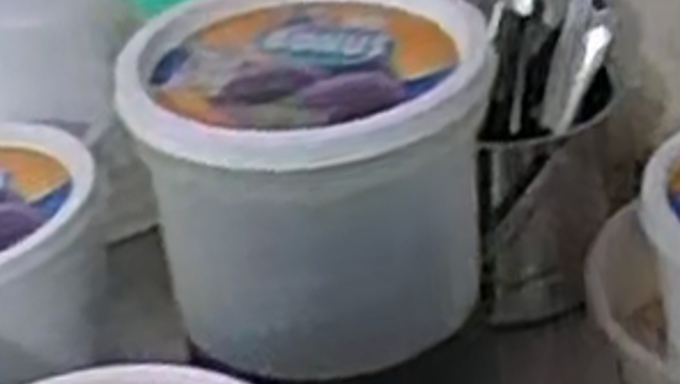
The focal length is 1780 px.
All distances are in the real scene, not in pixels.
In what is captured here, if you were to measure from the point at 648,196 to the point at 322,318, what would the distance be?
0.738ft

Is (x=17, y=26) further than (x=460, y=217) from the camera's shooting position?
Yes

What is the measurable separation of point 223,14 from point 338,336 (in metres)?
0.182

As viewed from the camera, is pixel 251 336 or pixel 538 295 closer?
pixel 251 336

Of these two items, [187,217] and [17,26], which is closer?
[187,217]

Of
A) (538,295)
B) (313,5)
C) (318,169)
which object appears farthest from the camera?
(538,295)

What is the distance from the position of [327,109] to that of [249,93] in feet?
0.153

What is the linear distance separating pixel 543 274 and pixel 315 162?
0.314 m

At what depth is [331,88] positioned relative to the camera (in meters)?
0.833

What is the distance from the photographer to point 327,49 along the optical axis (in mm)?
874

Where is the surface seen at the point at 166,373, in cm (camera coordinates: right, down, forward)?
(-8.1, 8.5, 84.4)

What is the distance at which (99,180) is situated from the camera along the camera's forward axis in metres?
1.084

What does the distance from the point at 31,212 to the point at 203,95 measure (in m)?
0.216

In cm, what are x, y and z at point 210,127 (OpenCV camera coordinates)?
(-5.7, -2.8, 78.8)

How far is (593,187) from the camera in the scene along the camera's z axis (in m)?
1.049

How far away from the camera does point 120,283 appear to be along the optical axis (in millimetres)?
1170

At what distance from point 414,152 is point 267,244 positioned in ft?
0.256

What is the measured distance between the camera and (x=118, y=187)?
1103 millimetres

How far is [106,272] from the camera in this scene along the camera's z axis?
1.154m

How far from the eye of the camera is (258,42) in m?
0.886

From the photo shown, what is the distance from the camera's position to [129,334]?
117.0 cm

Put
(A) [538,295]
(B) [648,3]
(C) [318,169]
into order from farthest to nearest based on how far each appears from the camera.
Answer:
(B) [648,3]
(A) [538,295]
(C) [318,169]

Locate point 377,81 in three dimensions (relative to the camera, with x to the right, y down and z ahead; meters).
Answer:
(0.018, -0.052, 0.836)
